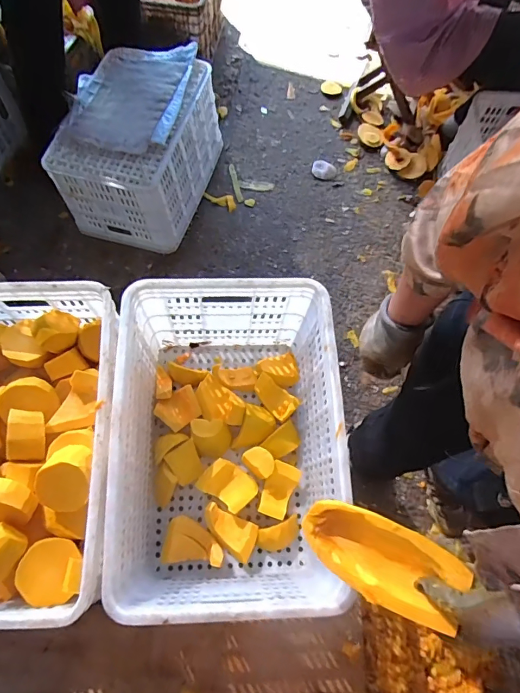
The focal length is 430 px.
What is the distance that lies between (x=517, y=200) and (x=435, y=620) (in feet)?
1.579

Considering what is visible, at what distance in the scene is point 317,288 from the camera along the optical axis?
76.2 centimetres

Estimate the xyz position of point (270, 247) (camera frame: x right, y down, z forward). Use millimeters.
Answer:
(33, -328, 1447)

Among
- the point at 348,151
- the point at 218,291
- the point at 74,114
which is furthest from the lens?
the point at 348,151

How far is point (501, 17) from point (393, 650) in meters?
1.637

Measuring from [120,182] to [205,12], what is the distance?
31.42 inches

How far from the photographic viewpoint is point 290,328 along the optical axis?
0.928 meters

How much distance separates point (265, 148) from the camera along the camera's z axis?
1.567m

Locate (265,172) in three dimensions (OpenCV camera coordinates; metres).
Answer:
(0.018, -0.611, 1.534)

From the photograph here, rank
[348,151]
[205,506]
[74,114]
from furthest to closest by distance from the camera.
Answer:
[348,151]
[74,114]
[205,506]

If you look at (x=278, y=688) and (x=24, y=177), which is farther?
(x=24, y=177)

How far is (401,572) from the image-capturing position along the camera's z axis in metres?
0.536

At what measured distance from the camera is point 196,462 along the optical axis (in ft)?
2.922

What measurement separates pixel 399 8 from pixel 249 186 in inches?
24.84

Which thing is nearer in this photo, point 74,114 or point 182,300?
point 182,300

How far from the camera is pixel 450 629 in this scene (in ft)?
1.570

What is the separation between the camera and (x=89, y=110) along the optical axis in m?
1.215

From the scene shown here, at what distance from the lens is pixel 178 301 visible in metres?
0.796

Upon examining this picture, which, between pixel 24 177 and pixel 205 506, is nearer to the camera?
pixel 205 506

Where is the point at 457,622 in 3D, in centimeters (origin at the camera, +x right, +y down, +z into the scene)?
(21.3, 29.7, 46.5)

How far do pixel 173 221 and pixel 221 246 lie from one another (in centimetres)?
17.5

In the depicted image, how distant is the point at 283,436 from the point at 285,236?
788 millimetres

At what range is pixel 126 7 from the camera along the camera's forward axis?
4.539 feet
